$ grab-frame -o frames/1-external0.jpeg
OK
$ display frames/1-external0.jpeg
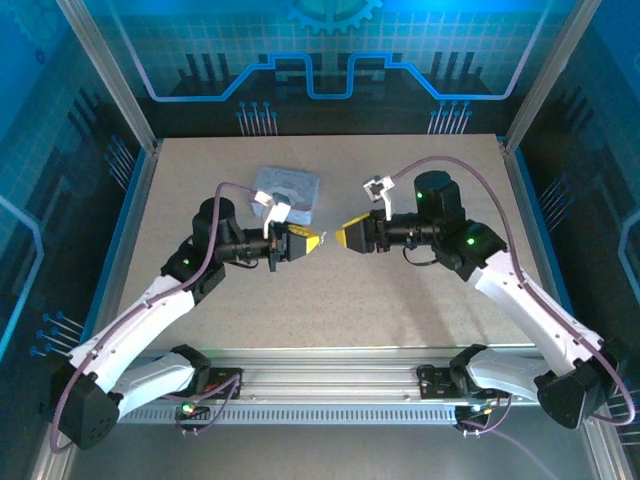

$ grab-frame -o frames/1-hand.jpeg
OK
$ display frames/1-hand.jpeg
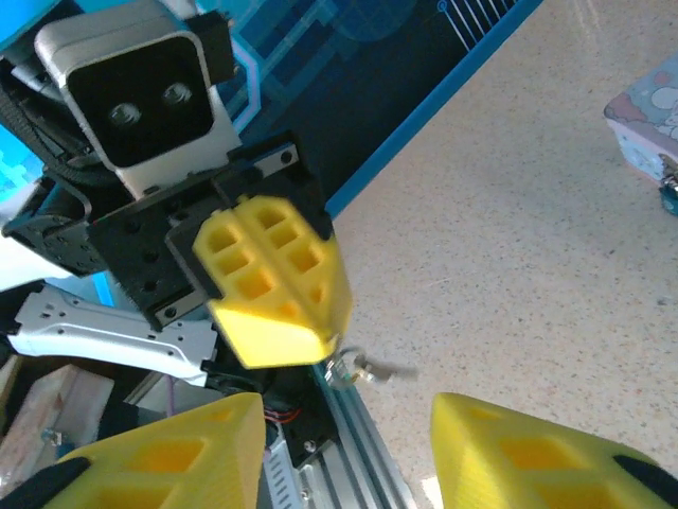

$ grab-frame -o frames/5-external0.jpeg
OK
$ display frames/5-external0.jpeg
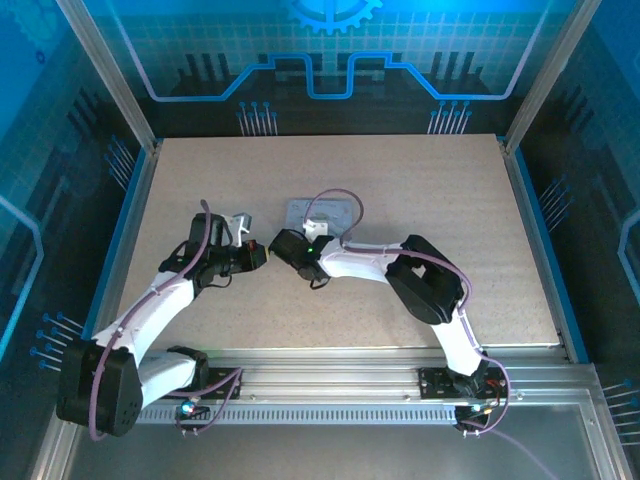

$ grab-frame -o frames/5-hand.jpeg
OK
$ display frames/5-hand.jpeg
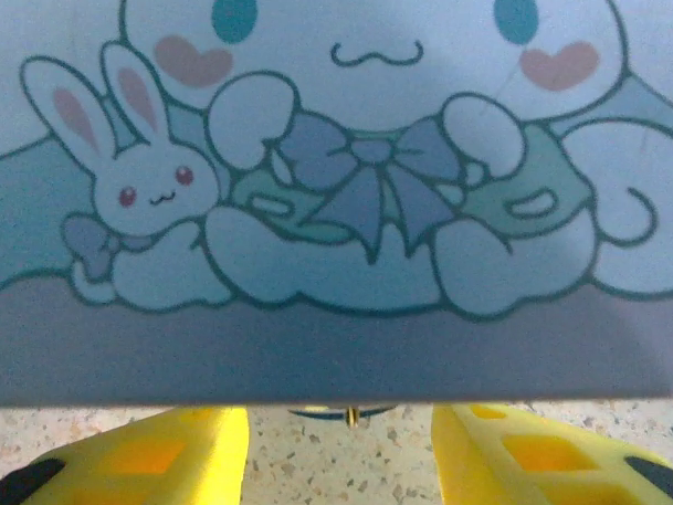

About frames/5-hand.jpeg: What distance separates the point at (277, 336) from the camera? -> 50 millimetres
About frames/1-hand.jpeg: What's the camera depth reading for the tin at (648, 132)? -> 337 millimetres
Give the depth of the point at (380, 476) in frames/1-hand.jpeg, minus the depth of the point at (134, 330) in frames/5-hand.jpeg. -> 370 millimetres
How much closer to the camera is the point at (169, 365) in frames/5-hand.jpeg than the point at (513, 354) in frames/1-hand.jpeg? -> 343 millimetres
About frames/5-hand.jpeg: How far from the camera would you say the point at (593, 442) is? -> 68 millimetres
